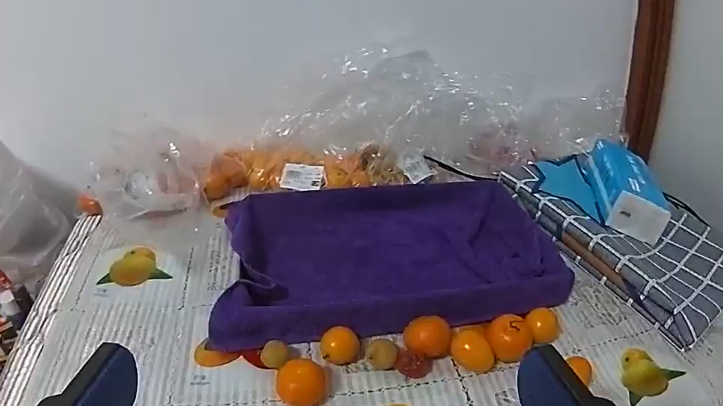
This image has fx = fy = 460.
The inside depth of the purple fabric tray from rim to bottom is 3.3 centimetres.
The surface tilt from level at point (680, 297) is 11°.
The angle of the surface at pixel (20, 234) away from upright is 5°.
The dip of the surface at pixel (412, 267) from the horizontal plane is 2°.
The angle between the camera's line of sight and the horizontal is 30°.
